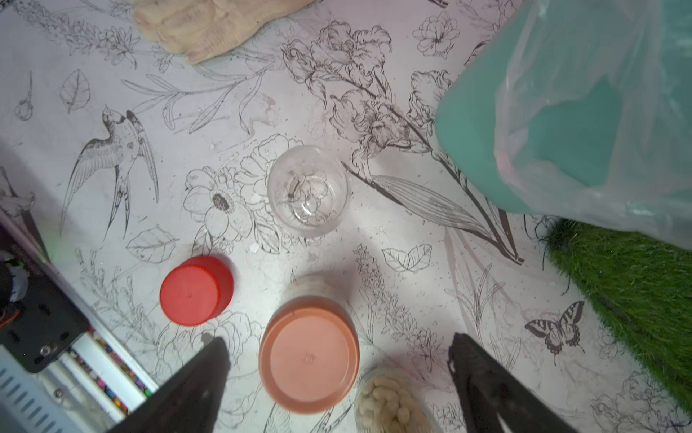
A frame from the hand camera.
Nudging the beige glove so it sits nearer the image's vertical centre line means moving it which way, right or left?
right
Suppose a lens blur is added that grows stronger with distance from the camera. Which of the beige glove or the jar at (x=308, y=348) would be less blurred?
the jar
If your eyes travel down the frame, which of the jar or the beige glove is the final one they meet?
the jar
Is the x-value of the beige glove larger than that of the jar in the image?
no
